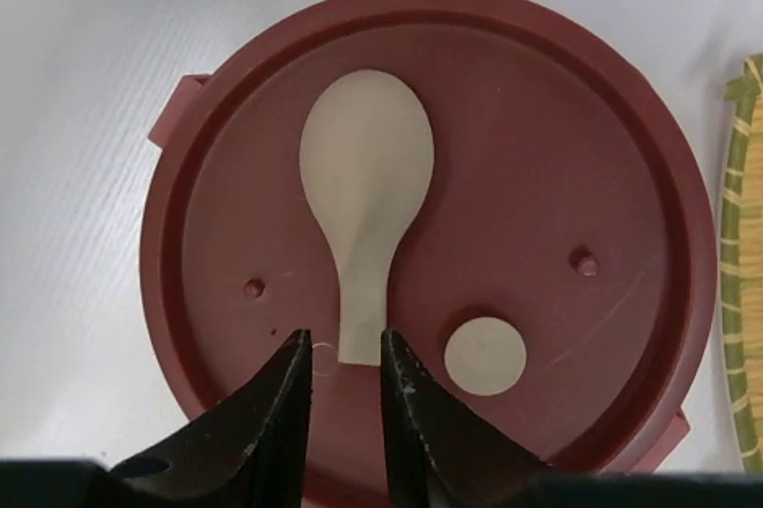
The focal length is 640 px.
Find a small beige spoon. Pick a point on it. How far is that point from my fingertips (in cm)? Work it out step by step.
Where the fingertips would meet: pixel (341, 336), depth ≈ 14.9 cm
Small beige spoon: pixel (366, 142), depth ≈ 15.9 cm
Ahead = object depth - fingertip depth = 15.9 - 14.9 = 1.0 cm
Right of the fingertips ≈ 0.6 cm
Down from the fingertips ≈ -4.7 cm
Straight-line distance = √(ahead² + right² + down²) = √(1.0² + 0.6² + (-4.7)²) = 4.8 cm
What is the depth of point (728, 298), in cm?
30.0
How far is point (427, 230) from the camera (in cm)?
16.7
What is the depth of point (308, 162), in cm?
16.2
